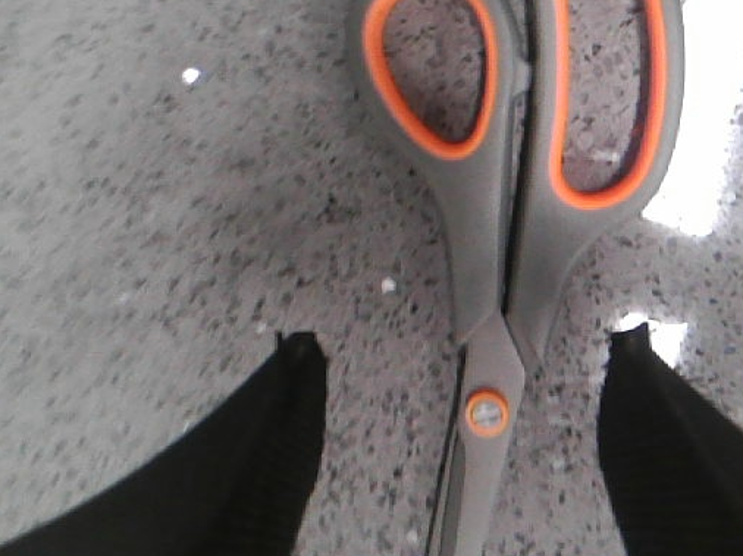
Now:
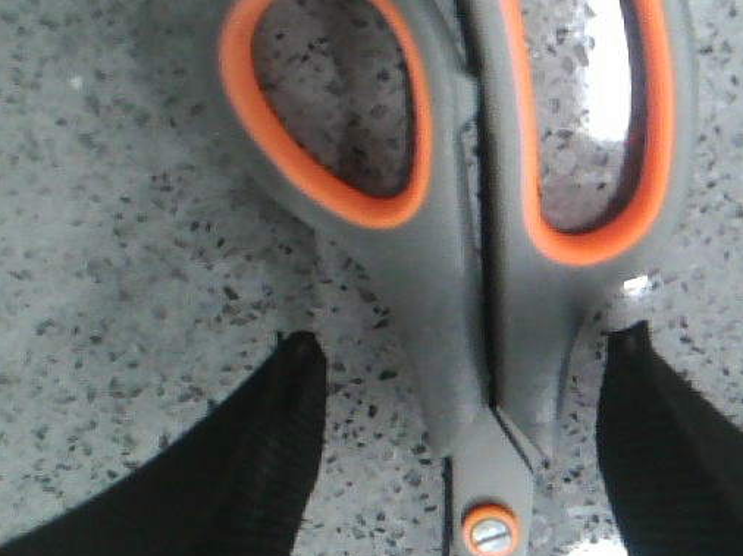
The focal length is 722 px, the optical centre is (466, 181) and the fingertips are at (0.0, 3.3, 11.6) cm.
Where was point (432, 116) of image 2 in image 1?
[496, 89]
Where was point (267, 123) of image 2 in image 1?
[385, 75]
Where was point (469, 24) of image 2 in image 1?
[532, 31]
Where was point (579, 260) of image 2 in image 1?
[581, 208]
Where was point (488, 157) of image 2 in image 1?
[530, 128]
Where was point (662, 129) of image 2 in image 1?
[654, 125]
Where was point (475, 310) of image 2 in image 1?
[502, 239]
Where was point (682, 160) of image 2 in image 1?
[664, 149]
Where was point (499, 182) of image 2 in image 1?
[535, 143]
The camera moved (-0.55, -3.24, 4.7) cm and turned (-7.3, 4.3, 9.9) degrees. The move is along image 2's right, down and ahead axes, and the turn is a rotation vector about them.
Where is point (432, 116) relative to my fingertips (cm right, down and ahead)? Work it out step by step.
In image 1: (496, 89)
Lens distortion: small
Without the rotation = (496, 89) rotated by (7.3, -4.3, -9.9) degrees = (417, -5)
Shift in y = -5 − 116 = -121 px
Pixels from centre = -5 − 181 = -186 px
Depth = (focal length × move down − pixels from centre × move ahead) / shift = (722 × (-3.24) − (-186) × 4.7) / (-121) = (-2339.28 − (-874.2)) / (-121) = -1465.08 / (-121) = 12.1 cm
Right of the camera = (x − centre x) × depth / focal length = (432 − 466) × 12.1 / 722 = -0.6 cm
Down from the camera = (y − centre y) × depth / focal length = (116 − 181) × 12.1 / 722 = -1.1 cm
Offset = (right, down, depth) − fingertips = (-0.6, -1.1, 12.1) − (0.0, 3.3, 11.6) = (-0.6, -4.4, 0.5) cm
Between the fingers? no
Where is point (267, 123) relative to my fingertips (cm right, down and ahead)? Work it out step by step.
In image 1: (385, 75)
Lens distortion: small
Without the rotation = (385, 75) rotated by (7.3, -4.3, -9.9) degrees = (301, -2)
Shift in y = -2 − 123 = -125 px
Pixels from centre = -2 − 181 = -183 px
Depth = (focal length × move down − pixels from centre × move ahead) / shift = (722 × (-3.24) − (-183) × 4.7) / (-125) = (-2339.28 − (-860.1)) / (-125) = -1479.18 / (-125) = 11.8 cm
Right of the camera = (x − centre x) × depth / focal length = (267 − 466) × 11.8 / 722 = -3.3 cm
Down from the camera = (y − centre y) × depth / focal length = (123 − 181) × 11.8 / 722 = -0.9 cm
Offset = (right, down, depth) − fingertips = (-3.3, -0.9, 11.8) − (0.0, 3.3, 11.6) = (-3.3, -4.2, 0.2) cm
Between the fingers? no
